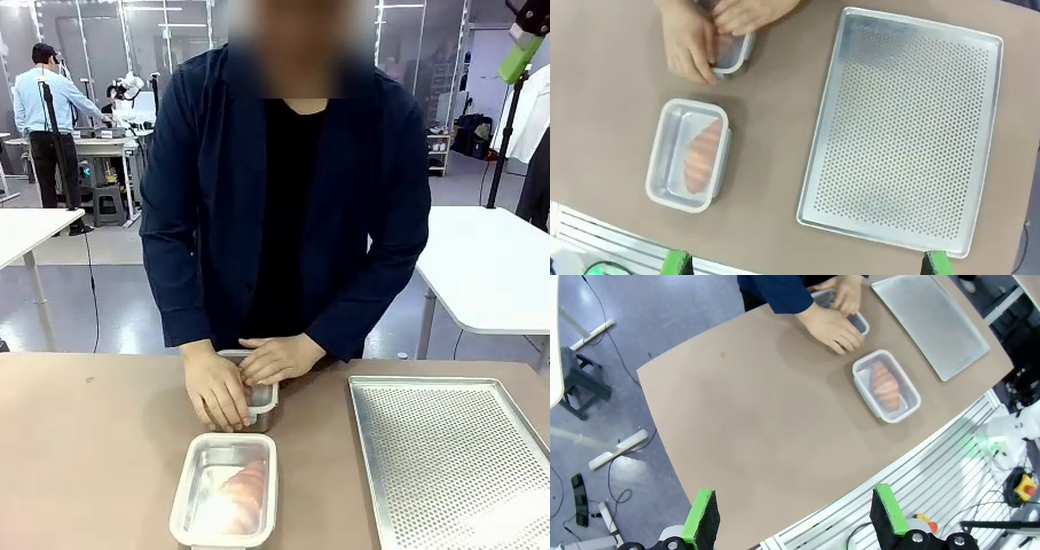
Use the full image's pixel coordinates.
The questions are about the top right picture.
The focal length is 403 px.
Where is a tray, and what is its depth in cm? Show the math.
Location: (900, 128)
Endpoints: (881, 242), (928, 20)
Apparent size = √((928 - 881)² + (242 - 20)²) = 227 px
True size ≈ 40.9 cm
Depth = focal length · true size / apparent size = 403 · 40.9 / 227 = 72.6 cm
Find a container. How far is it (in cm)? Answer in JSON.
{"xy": [689, 153], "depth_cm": 69.7}
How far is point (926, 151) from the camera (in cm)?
68.2
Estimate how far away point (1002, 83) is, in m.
0.67
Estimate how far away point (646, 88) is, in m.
0.77
